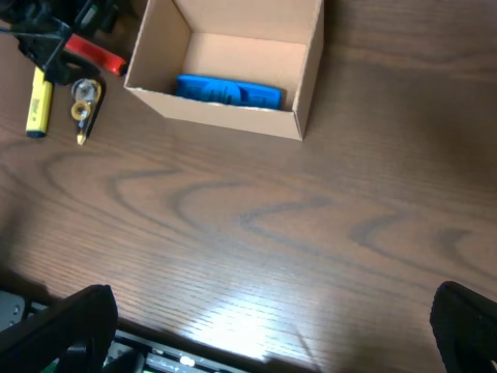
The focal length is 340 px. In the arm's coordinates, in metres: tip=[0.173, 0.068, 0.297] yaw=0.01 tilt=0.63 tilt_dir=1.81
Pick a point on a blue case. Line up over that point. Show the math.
Blue case: pixel (209, 89)
Going straight down, the gripper lands at: (313, 261)
Gap right in the picture ≈ -0.125 m
Gap up in the picture ≈ 0.209 m
Picture right, in the arm's axes = (cos(yaw), sin(yaw)) = (cos(0.01), sin(0.01)) = (1.000, 0.010)
Picture up, in the arm's axes = (-sin(yaw), cos(yaw)) = (-0.010, 1.000)
Move = gap right · picture right + gap up · picture up = -0.125 · (1.000, 0.010) + 0.209 · (-0.010, 1.000) = (-0.127, 0.208) m
Target = tip + move = (0.173, 0.068) + (-0.127, 0.208) = (0.046, 0.276) m
Length of the move = √((-0.127)² + 0.208²) = 0.244 m
Lined up already (within 0.02 m)? 0.244 ≥ 0.02, so no
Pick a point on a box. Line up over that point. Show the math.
Box: pixel (244, 40)
Going straight down, the gripper lands at: (313, 261)
Gap right in the picture ≈ -0.088 m
Gap up in the picture ≈ 0.291 m
Picture right, in the arm's axes = (cos(yaw), sin(yaw)) = (cos(0.01), sin(0.01)) = (1.000, 0.010)
Picture up, in the arm's axes = (-sin(yaw), cos(yaw)) = (-0.010, 1.000)
Move = gap right · picture right + gap up · picture up = -0.088 · (1.000, 0.010) + 0.291 · (-0.010, 1.000) = (-0.091, 0.290) m
Target = tip + move = (0.173, 0.068) + (-0.091, 0.290) = (0.082, 0.358) m
Length of the move = √((-0.091)² + 0.290²) = 0.304 m
Lined up already (within 0.02 m)? 0.304 ≥ 0.02, so no
